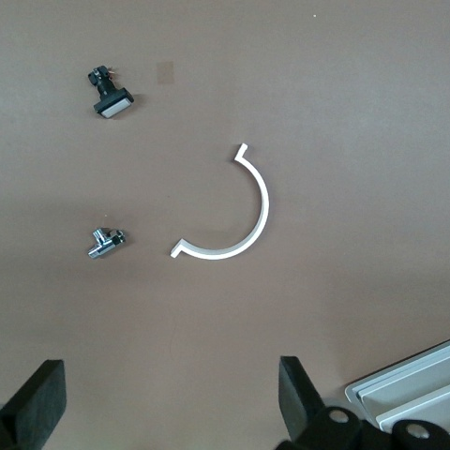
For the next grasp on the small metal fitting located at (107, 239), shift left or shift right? left
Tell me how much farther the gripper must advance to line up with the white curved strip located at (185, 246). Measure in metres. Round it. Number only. 0.38
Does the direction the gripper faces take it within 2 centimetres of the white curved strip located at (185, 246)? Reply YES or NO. YES
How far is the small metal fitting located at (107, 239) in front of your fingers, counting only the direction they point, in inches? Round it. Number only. 15
